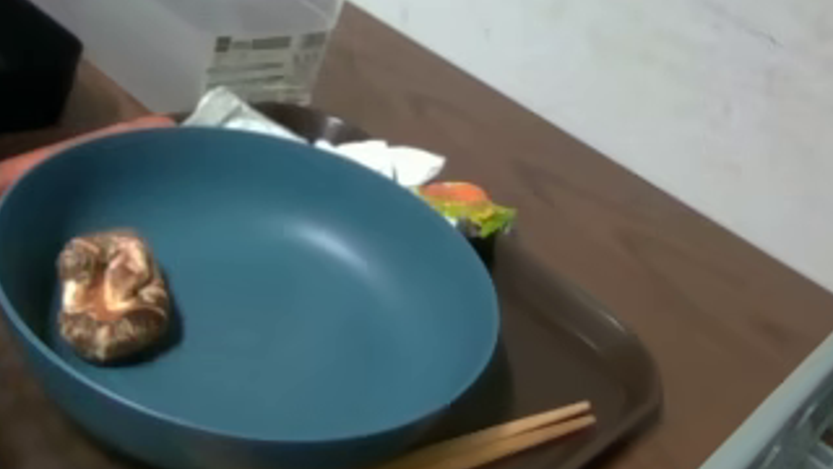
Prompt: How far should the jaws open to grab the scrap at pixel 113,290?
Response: Best guess: 4.1 centimetres.

